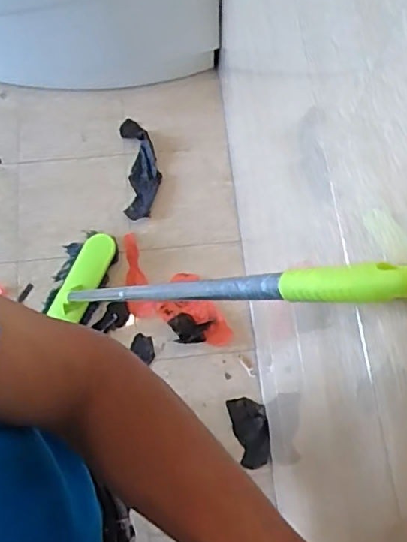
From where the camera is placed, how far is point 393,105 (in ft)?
1.181

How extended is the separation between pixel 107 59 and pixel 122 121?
149 millimetres

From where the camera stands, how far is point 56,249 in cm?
129.1

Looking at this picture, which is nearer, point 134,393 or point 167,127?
point 134,393

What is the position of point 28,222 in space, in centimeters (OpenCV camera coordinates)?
(-40.9, -11.3, 128.5)

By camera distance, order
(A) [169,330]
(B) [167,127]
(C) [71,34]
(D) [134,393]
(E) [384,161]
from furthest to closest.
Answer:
(B) [167,127], (A) [169,330], (C) [71,34], (E) [384,161], (D) [134,393]

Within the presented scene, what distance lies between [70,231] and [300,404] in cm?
67.5

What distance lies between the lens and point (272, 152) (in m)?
1.375

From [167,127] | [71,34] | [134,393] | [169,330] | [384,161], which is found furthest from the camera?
[167,127]

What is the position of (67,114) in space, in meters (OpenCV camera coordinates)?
(-0.326, -0.376, 1.313)

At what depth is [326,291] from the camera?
1.275 feet

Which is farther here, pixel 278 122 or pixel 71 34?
pixel 278 122

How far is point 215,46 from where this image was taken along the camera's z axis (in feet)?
4.378

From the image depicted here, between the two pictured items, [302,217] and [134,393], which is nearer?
[134,393]

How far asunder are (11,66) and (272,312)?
0.802 metres

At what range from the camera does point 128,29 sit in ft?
3.855

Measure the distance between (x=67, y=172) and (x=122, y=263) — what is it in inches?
10.04

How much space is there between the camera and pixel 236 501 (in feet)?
1.054

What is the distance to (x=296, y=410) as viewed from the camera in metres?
1.228

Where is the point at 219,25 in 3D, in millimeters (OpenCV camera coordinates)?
(39, -579, 1278)

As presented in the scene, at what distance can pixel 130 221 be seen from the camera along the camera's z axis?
4.324ft

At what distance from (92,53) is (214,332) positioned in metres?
0.691

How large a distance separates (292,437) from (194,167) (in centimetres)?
70.8
